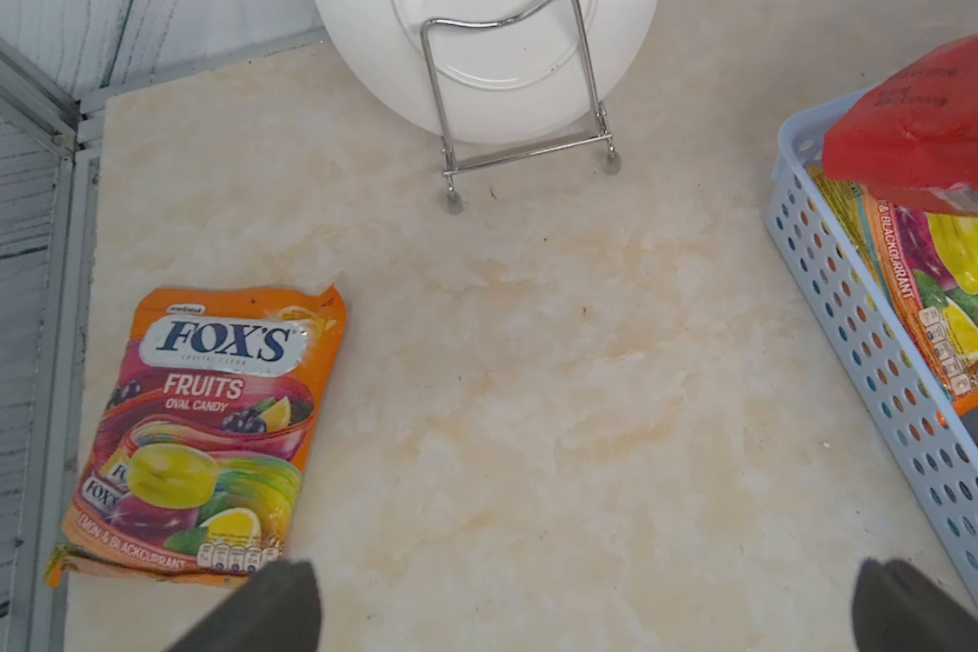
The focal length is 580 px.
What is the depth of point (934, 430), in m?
0.271
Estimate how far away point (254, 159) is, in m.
0.427
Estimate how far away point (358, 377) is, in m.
0.355
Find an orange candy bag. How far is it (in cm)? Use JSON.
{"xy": [190, 481], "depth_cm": 31.0}
